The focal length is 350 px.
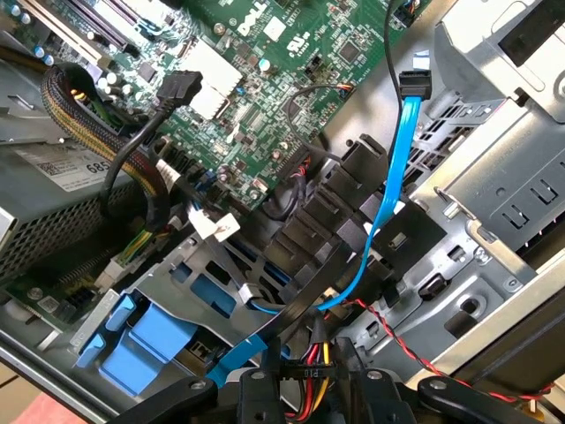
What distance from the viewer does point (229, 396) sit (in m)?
0.097

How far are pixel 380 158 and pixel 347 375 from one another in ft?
0.427

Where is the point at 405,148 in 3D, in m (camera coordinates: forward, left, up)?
(0.167, -0.060, 0.033)

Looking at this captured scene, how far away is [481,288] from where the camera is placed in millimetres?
172

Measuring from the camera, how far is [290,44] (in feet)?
0.852

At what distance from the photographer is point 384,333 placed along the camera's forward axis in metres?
0.212

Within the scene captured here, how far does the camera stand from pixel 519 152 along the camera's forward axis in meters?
0.187

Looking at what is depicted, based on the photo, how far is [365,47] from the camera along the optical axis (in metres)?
0.255

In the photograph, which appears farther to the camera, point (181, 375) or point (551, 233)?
point (181, 375)

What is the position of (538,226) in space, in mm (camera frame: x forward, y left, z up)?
(195, -146, -6)

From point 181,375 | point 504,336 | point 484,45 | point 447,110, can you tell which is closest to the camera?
point 504,336

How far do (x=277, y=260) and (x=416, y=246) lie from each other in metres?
0.086

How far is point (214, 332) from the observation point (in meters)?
0.185

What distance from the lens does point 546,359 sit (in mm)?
141

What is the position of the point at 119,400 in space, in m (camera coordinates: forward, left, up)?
(0.193, 0.091, -0.104)

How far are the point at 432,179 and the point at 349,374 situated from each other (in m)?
0.133

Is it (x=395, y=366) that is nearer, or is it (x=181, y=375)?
(x=395, y=366)

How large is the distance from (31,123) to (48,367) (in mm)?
147

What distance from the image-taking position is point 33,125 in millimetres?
217

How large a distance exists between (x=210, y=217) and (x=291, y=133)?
0.094 m

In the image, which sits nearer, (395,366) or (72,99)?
(395,366)

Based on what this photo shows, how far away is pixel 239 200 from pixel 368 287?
13.7cm

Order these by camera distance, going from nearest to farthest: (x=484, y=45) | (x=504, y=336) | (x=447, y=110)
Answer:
(x=504, y=336), (x=484, y=45), (x=447, y=110)
